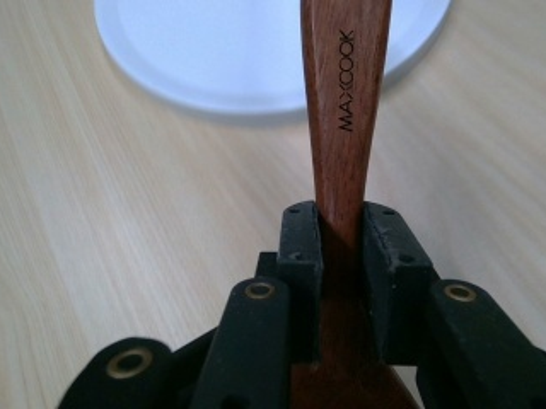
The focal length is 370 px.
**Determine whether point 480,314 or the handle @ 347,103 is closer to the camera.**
Point 480,314 is closest.

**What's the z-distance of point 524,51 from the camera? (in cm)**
17.8 cm.

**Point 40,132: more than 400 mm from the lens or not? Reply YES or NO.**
NO

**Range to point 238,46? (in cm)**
Point 238,46 sits about 19.5 cm away.

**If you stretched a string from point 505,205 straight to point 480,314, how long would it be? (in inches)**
Around 4.5 in, point to point.

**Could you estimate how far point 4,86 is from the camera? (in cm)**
Its depth is about 22.4 cm.

